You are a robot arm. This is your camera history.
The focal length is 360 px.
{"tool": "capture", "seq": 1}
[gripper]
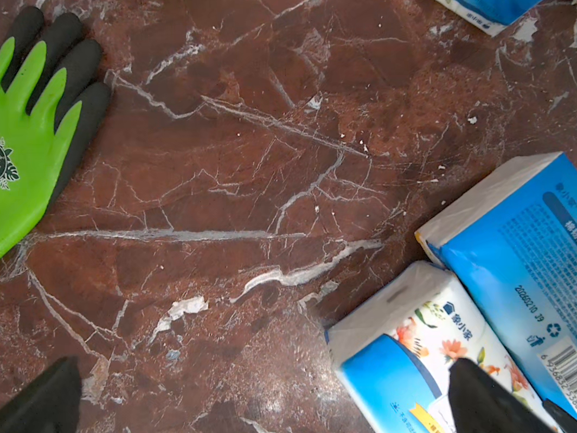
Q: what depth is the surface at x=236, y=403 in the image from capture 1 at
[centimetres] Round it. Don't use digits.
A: thirty centimetres
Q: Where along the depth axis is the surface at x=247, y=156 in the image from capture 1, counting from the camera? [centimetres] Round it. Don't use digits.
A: twenty-nine centimetres
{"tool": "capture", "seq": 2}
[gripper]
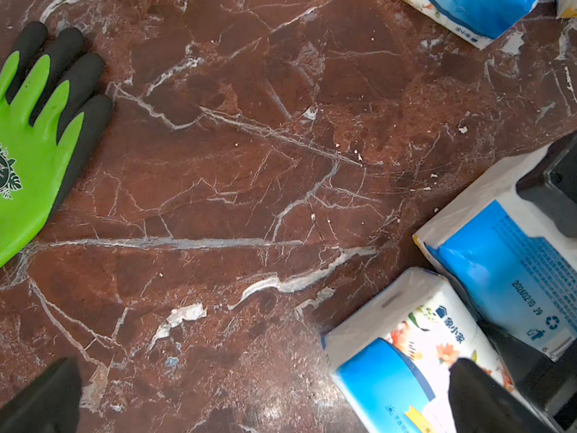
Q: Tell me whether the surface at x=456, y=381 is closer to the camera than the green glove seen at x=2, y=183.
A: yep
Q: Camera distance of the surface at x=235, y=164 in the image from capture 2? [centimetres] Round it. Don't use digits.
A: thirty centimetres
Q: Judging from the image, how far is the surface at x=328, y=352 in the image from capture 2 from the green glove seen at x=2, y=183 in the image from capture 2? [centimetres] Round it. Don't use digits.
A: twenty-eight centimetres
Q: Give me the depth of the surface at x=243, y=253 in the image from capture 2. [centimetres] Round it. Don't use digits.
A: thirty centimetres
